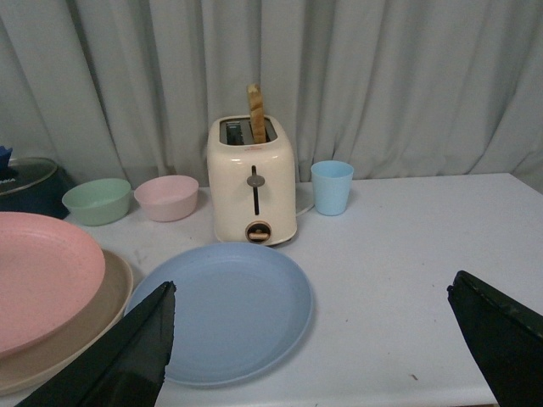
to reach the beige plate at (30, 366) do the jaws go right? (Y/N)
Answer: N.
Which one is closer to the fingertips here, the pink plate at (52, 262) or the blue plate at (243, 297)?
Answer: The blue plate.
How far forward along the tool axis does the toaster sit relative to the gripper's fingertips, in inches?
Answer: Approx. 14.1 inches.
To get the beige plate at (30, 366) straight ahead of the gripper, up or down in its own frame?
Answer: Down.
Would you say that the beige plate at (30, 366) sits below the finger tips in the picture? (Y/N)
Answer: Y.
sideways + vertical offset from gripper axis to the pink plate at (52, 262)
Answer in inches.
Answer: Left 11.5 inches, down 8.2 inches.
